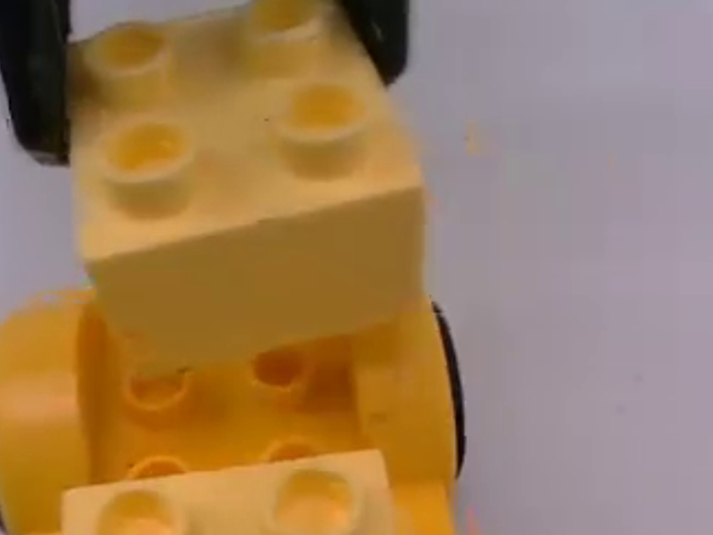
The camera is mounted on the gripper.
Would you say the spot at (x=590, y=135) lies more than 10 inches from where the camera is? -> no
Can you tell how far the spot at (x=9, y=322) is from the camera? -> About 10.7 centimetres.
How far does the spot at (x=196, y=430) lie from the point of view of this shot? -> Around 10.7 centimetres.
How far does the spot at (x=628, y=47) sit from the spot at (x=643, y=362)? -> Close to 10.0 centimetres.
